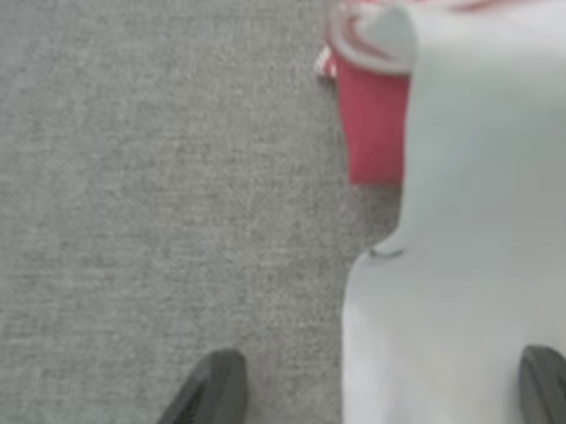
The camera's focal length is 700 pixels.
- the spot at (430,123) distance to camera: 8.9cm
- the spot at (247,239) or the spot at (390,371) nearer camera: The spot at (390,371)
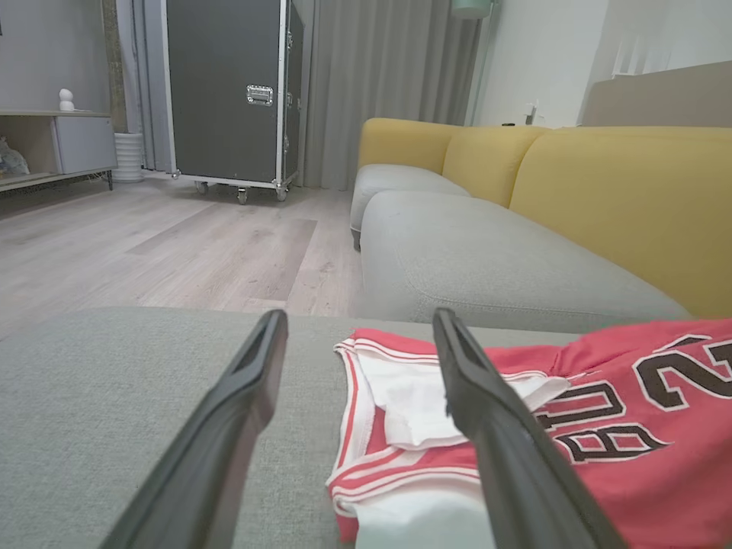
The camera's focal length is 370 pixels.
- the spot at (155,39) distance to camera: 301.0cm
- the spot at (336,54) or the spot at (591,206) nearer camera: The spot at (591,206)
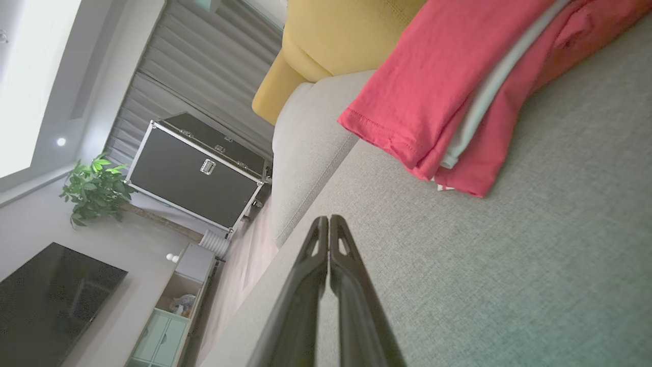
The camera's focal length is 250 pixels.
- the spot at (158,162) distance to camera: 242.1cm
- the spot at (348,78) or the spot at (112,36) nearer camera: The spot at (348,78)
